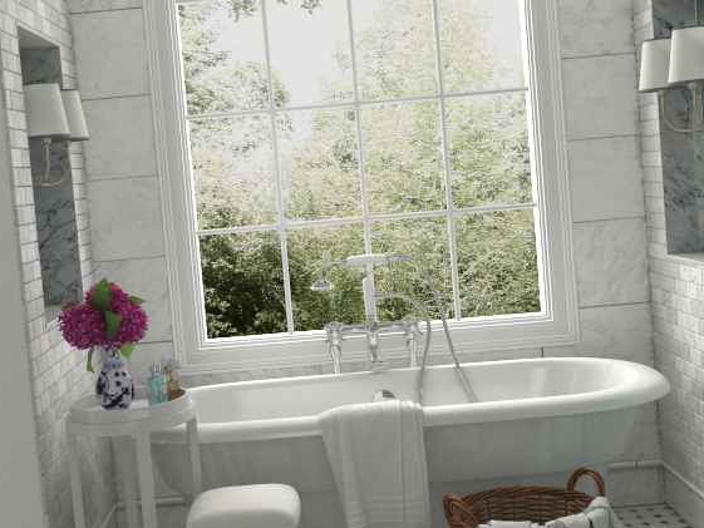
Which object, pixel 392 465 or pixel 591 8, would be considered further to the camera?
pixel 591 8

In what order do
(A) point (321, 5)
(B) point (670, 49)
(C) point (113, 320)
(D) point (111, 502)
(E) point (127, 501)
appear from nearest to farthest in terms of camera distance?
(C) point (113, 320) < (E) point (127, 501) < (B) point (670, 49) < (D) point (111, 502) < (A) point (321, 5)

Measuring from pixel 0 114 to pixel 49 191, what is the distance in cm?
97

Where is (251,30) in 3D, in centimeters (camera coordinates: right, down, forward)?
(-90, -210, 993)

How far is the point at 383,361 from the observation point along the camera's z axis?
464 centimetres

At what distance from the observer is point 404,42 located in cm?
999

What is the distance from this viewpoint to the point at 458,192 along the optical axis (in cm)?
1012

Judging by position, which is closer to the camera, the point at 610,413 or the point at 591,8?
the point at 610,413

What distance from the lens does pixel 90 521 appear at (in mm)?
4516

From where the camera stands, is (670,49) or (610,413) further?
(670,49)

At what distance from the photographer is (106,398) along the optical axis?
149 inches

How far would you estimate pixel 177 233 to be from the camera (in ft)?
16.3

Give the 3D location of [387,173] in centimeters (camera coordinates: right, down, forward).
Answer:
(31, -82, 1008)

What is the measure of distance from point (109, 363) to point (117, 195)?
1.33 metres

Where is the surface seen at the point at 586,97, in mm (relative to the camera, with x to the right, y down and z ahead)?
(1040, -743, 4991)

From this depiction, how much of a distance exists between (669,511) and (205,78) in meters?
6.25

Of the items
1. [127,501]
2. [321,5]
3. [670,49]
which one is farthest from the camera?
[321,5]

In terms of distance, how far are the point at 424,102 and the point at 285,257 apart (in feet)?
17.4

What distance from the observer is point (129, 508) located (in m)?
4.05

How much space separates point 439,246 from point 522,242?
0.75 metres

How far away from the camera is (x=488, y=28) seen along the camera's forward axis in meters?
10.0

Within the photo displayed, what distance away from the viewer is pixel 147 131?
4927mm

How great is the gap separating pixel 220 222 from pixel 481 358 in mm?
5353
